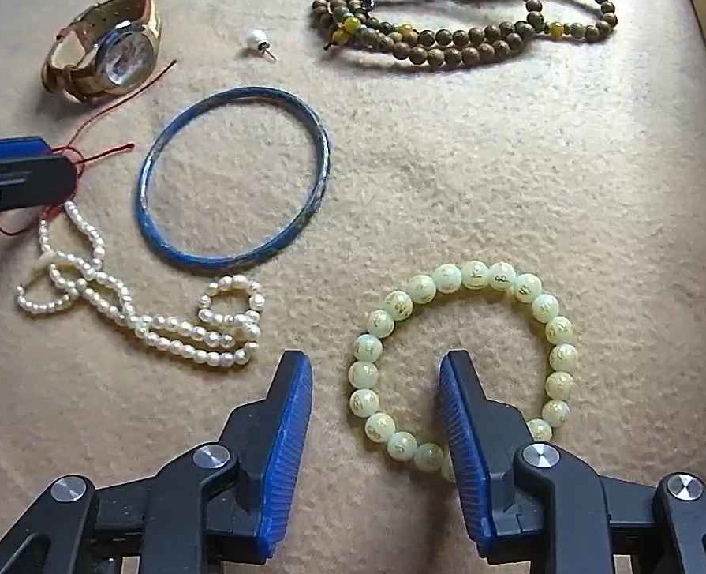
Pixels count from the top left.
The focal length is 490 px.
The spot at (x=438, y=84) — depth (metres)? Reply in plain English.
About 0.155 metres.
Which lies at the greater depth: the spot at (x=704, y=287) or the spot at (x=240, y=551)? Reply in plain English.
The spot at (x=704, y=287), by depth.
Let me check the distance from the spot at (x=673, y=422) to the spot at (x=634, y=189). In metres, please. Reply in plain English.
Best guess: 0.073 metres.
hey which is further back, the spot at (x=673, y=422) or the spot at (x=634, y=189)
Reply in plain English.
I think the spot at (x=634, y=189).
